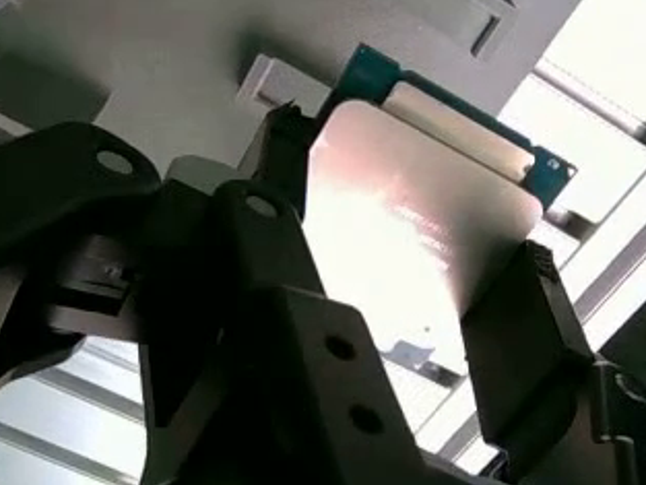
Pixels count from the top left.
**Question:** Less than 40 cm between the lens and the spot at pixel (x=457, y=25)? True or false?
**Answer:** True

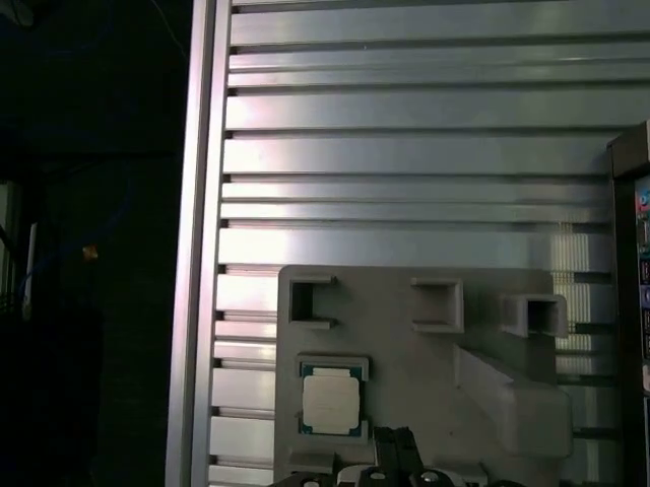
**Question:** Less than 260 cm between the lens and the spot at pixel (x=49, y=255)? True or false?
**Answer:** True

